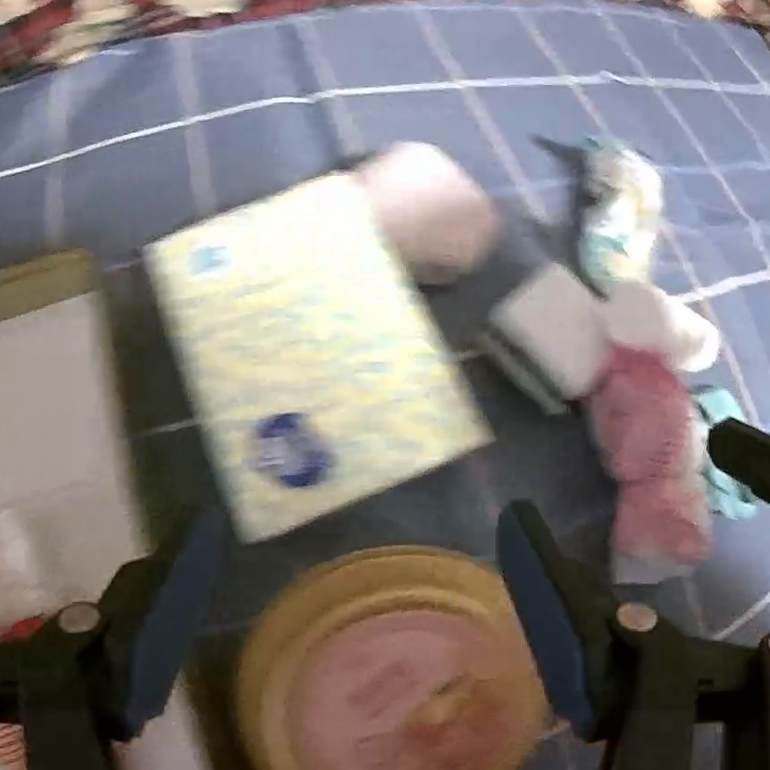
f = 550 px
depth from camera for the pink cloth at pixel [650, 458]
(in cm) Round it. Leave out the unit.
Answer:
21
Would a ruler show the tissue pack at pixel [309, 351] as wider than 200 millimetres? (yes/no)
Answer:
no
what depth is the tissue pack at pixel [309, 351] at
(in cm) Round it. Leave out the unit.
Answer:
20
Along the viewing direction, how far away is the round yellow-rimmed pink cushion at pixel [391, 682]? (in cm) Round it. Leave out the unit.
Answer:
16
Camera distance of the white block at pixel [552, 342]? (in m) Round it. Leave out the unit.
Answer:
0.23
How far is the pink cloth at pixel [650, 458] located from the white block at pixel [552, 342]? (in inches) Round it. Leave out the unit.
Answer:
3
